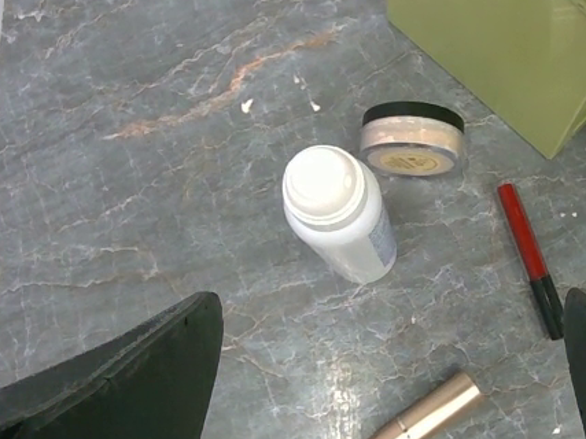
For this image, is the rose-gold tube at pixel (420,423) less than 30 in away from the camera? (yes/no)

yes

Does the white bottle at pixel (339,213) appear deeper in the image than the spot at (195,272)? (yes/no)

no

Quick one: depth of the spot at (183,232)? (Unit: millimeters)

408 mm

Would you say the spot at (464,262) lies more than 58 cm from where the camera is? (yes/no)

no

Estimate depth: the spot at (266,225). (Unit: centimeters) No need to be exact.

40 cm

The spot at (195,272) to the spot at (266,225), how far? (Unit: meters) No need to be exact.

0.05 m

